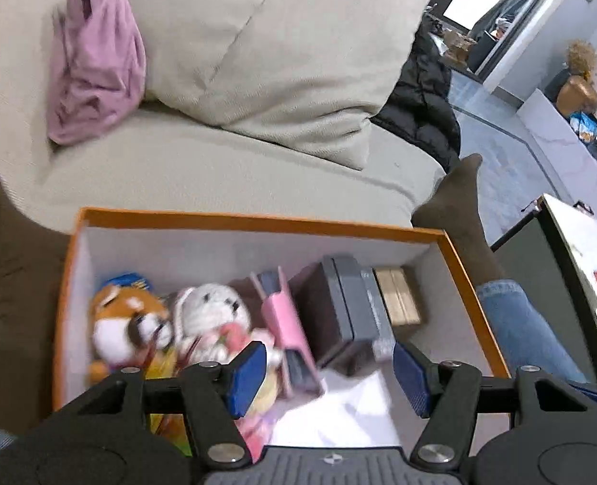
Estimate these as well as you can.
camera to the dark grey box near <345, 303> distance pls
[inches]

roughly 10.6 inches

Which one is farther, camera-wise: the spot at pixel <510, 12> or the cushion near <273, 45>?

the spot at pixel <510, 12>

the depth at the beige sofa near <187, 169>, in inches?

roughly 15.1 inches

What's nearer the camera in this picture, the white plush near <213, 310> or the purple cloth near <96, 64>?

the white plush

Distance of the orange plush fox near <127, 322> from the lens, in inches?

roughly 8.5 inches

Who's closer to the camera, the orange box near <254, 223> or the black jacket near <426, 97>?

the orange box

